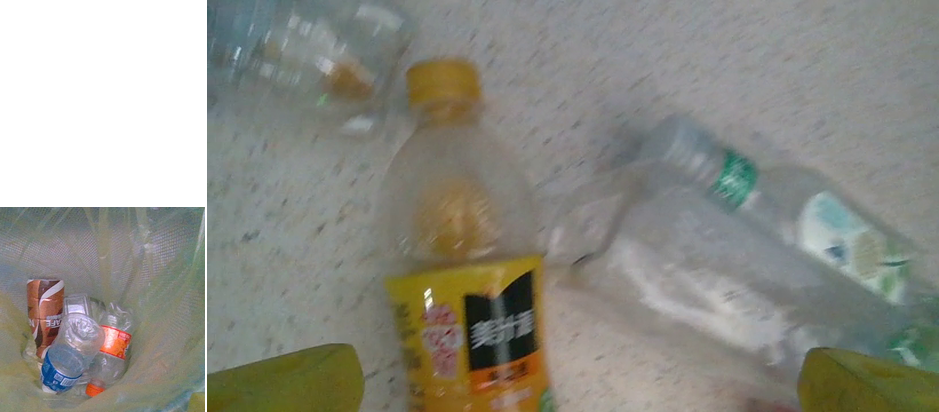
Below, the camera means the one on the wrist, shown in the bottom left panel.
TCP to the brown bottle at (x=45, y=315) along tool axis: 22 centimetres
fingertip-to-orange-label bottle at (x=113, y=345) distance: 23 centimetres
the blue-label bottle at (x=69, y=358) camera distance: 29 centimetres
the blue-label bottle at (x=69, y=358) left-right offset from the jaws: 3 centimetres to the left
